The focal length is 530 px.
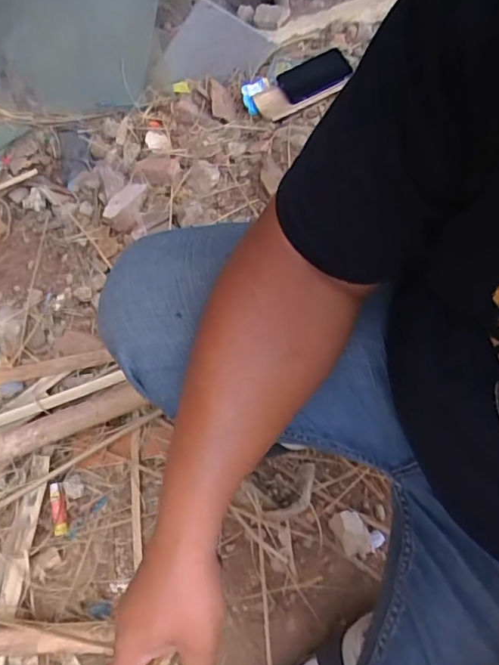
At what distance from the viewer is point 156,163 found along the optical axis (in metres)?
0.985

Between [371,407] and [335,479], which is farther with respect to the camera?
[335,479]

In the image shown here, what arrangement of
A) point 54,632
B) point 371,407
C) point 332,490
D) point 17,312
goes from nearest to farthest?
1. point 371,407
2. point 54,632
3. point 332,490
4. point 17,312

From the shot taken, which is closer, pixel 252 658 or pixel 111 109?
pixel 252 658

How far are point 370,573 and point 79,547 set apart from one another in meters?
0.408

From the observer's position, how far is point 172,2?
1.056 metres

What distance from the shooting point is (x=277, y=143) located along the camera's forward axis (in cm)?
102.5

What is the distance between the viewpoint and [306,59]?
1.078 meters

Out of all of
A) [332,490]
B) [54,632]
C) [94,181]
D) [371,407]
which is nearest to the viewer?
[371,407]

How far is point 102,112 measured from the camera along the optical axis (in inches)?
40.77

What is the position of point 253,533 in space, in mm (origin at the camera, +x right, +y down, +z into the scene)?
(5, 279, 731)

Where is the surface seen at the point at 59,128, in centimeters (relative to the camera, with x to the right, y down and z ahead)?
(-38.0, -40.6, 104.7)

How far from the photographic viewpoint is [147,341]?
43.1 cm

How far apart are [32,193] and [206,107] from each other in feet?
1.250

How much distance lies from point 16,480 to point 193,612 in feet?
1.599

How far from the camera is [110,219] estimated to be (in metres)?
0.934

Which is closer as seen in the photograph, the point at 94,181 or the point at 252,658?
the point at 252,658

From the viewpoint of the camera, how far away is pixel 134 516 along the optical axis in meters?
0.757

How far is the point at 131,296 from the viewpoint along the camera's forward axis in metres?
0.425

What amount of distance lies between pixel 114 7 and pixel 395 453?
1.004 metres

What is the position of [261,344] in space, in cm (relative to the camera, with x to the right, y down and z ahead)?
(0.8, 0.9, 35.9)

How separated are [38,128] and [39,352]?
48.3cm

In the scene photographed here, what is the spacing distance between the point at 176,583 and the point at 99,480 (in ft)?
1.524
